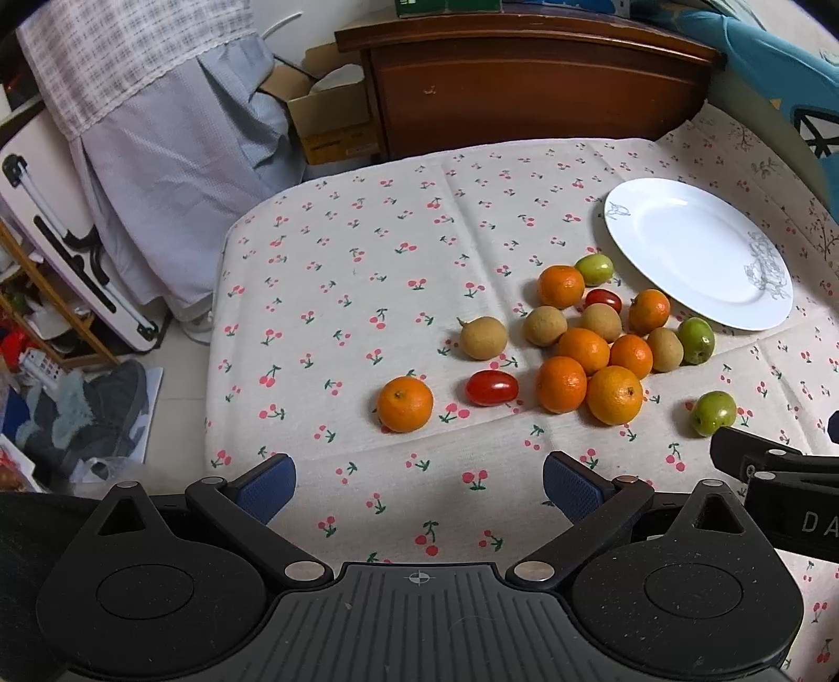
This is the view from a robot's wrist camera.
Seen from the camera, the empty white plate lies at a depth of 283 millimetres.
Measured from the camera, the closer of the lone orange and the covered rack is the lone orange.
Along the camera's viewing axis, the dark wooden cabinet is 366 millimetres out.
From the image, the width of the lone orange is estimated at 32 millimetres.
